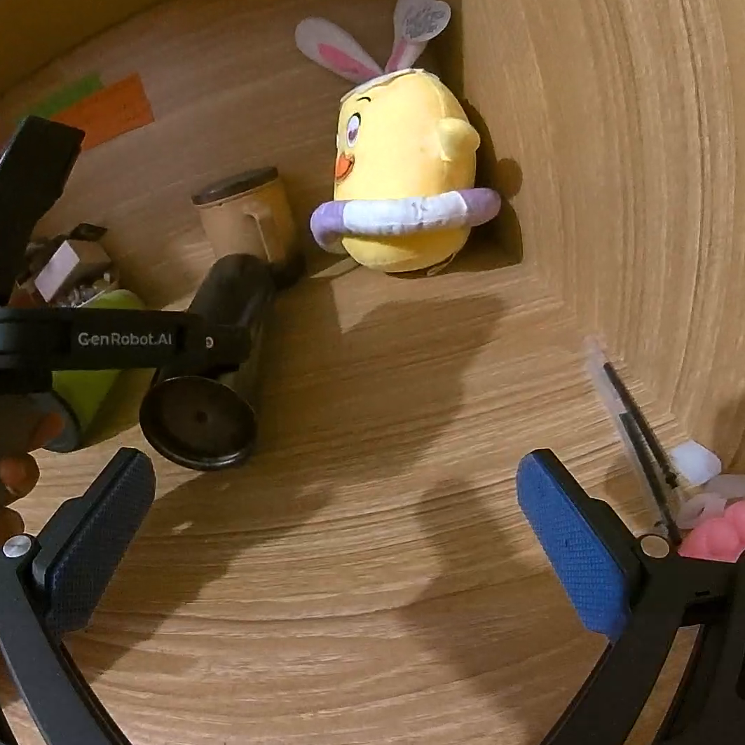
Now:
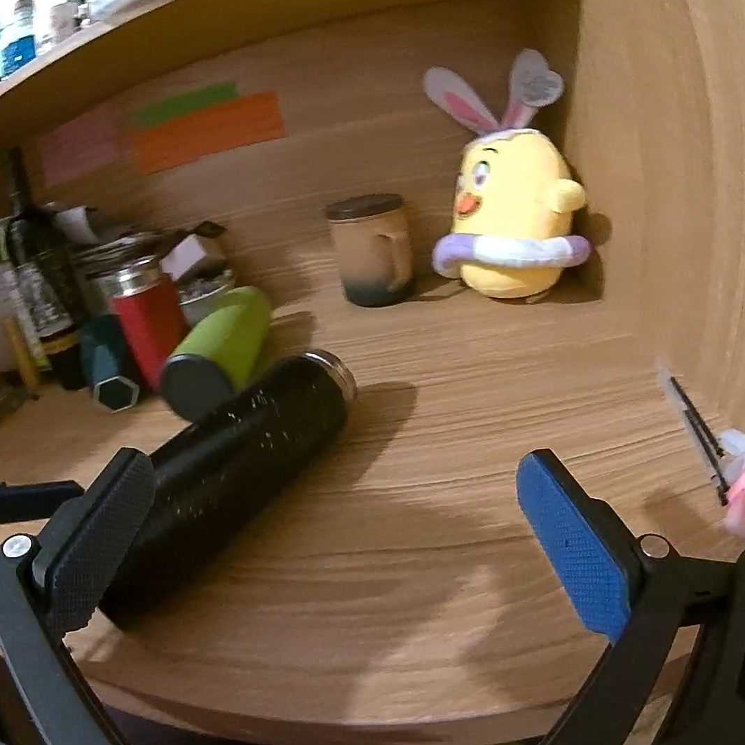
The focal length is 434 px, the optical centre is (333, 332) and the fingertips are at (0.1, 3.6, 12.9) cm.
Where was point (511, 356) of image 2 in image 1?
[418, 342]
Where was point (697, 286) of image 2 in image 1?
[631, 239]
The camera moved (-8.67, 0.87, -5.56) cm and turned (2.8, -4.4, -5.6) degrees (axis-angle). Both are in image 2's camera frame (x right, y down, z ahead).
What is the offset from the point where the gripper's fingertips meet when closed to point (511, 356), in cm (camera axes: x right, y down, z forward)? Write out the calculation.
In image 1: (418, 342)
Lens distortion: too large to triangulate
Depth by eye ≈ 33.7 cm
Right of the camera ≈ 14.7 cm
Down from the camera ≈ 1.9 cm
From the fingertips = (right, down, depth) − fingertips = (14.7, 1.9, 33.7) − (0.1, 3.6, 12.9) = (14.6, -1.7, 20.8) cm
Between the fingers? no
